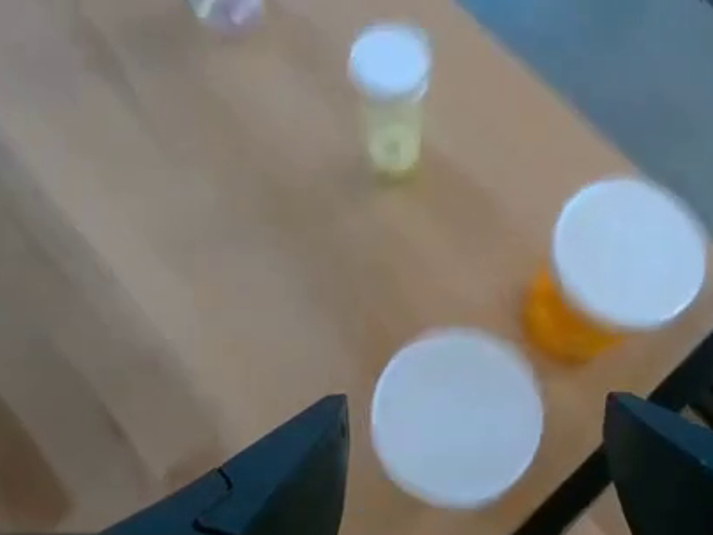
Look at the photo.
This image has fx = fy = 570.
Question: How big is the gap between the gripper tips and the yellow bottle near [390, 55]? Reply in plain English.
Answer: The distance separating the yellow bottle near [390, 55] from the fingertips is 12.9cm.

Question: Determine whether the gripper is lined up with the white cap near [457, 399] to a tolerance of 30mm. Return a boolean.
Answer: True

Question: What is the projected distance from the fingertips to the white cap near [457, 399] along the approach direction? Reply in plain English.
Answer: The forward offset of the white cap near [457, 399] from the gripper's fingertips along the gripper's pointing direction is 3.6cm.

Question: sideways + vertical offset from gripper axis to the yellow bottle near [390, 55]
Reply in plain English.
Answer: In the gripper frame, pointing the fingers straight at the yellow bottle near [390, 55] calls for a shift of 2.4cm to the left and 7.1cm up.

